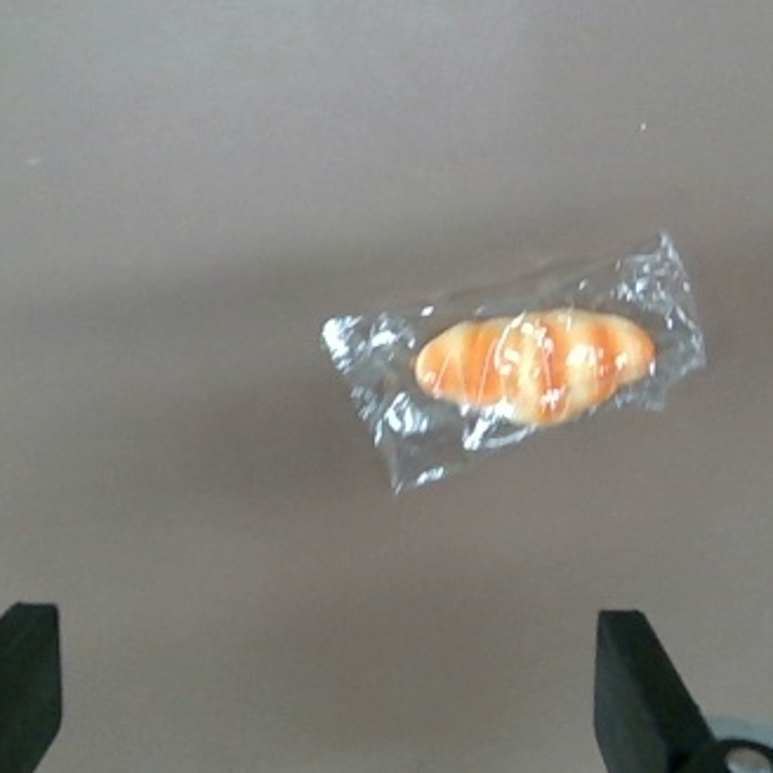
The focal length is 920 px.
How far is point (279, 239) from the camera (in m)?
0.517
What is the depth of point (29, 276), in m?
0.512
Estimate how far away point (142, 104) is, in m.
0.499
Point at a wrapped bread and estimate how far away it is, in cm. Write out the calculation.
Position in the image: (536, 364)
Edges: (357, 406), (696, 322)
Size in pixels = √((696 - 357)² + (406 - 322)²) = 349 px
Actual size ≈ 20.5 cm
Distance = focal length · actual size / size in pixels = 920 · 20.5 / 349 = 54.0 cm
